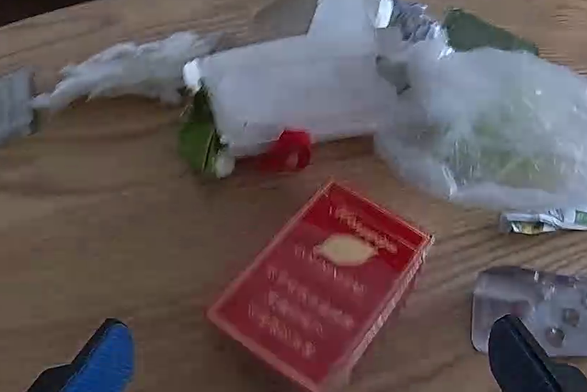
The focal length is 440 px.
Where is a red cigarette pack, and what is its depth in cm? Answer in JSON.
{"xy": [318, 293], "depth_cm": 16.1}
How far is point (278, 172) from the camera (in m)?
0.224
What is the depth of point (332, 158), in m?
0.235
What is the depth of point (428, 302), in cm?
18.8
